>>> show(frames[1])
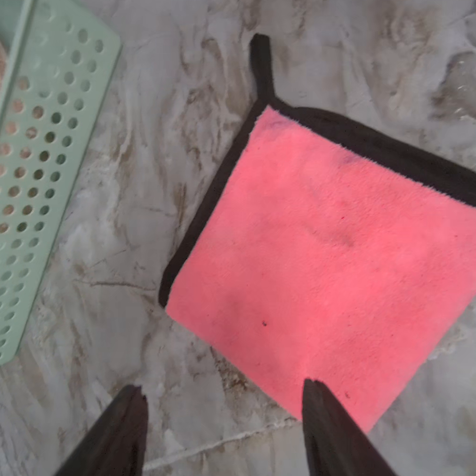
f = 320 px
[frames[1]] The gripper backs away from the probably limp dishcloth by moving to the left.
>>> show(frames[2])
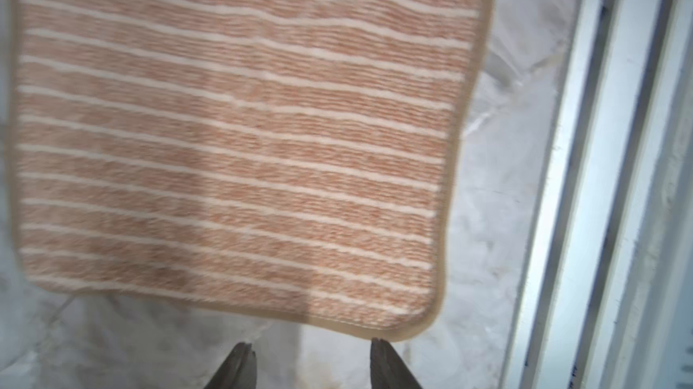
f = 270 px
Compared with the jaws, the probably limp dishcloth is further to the left in the image.
